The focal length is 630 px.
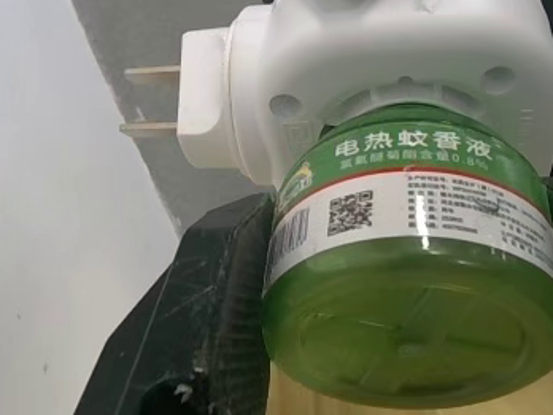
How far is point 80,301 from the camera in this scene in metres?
0.442

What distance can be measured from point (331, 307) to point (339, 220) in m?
0.011

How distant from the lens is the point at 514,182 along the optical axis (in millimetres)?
81

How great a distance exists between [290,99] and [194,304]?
0.154 ft

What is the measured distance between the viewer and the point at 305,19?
98mm

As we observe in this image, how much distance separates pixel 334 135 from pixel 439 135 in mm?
16

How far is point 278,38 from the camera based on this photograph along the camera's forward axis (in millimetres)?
100

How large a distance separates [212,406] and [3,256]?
0.338 metres

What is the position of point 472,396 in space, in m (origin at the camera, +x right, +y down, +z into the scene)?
(0.029, 0.028, 0.093)

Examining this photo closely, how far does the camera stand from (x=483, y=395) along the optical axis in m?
0.092

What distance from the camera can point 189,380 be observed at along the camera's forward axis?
64 mm

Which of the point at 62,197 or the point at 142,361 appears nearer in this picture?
the point at 142,361

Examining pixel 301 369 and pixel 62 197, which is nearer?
pixel 301 369

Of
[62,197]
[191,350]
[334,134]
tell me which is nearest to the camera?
[191,350]

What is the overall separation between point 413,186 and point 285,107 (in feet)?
0.122

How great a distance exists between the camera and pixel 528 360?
0.083 meters

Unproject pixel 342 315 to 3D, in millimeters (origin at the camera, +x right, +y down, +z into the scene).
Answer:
(8, 13, 79)

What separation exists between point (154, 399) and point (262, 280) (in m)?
0.031

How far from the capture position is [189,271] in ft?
0.256

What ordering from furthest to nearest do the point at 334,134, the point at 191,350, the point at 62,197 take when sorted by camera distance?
the point at 62,197 → the point at 334,134 → the point at 191,350

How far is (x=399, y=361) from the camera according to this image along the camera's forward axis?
8.6 centimetres

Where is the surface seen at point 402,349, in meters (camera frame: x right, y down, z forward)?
(0.017, 0.019, 0.084)

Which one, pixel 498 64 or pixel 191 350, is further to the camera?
pixel 498 64
